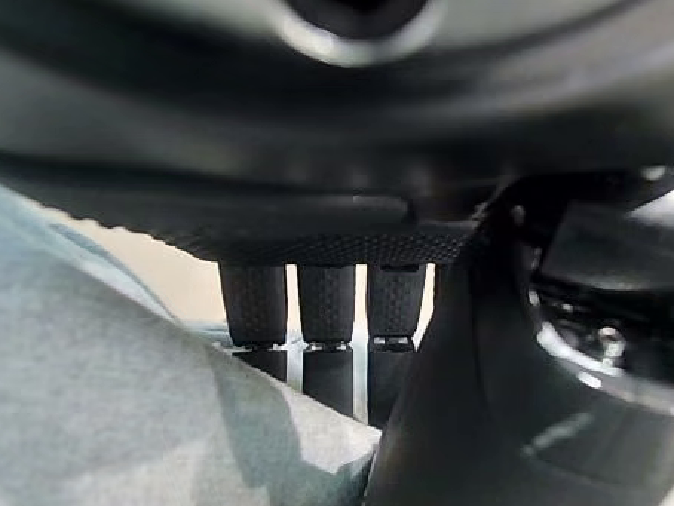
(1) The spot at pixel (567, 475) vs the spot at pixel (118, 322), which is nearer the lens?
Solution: the spot at pixel (567, 475)
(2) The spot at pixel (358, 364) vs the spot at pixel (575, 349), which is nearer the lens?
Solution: the spot at pixel (575, 349)
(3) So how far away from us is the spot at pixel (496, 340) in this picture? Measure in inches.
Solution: 2.5 inches
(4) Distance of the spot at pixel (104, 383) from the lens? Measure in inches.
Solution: 3.1 inches
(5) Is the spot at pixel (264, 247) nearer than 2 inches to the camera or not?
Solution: nope
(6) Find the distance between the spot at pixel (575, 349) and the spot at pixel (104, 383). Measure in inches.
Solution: 3.0 inches
